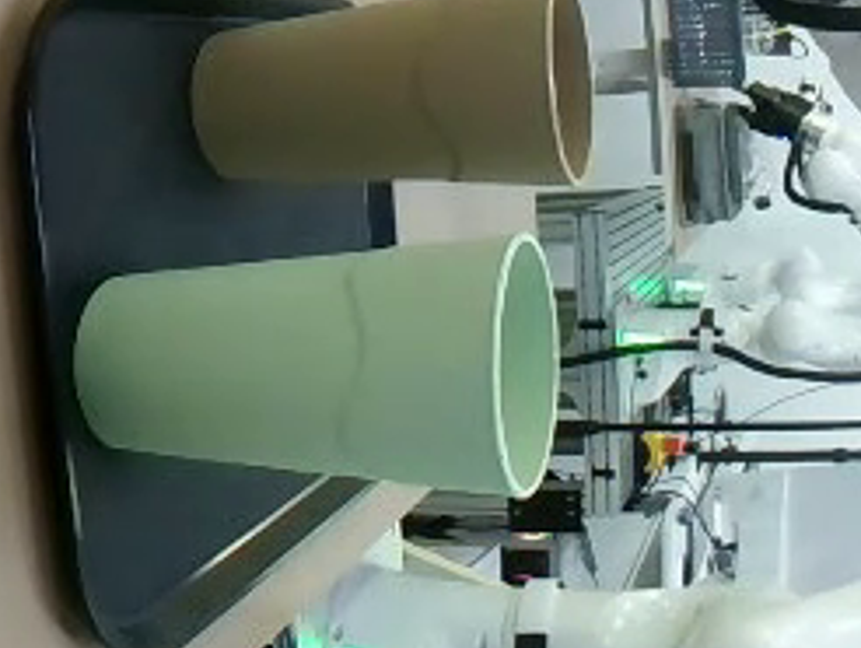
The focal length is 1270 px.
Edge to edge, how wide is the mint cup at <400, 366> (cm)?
7.1 centimeters.
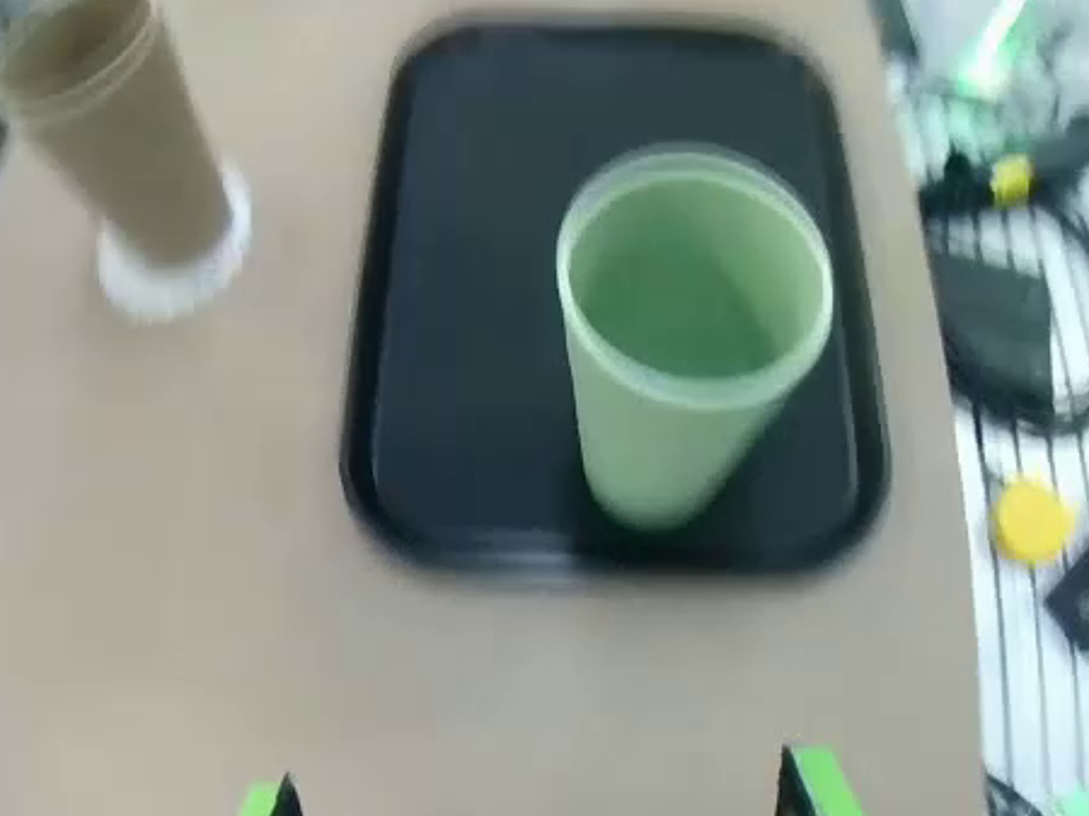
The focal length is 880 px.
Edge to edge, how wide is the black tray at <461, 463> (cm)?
26.3 centimeters.
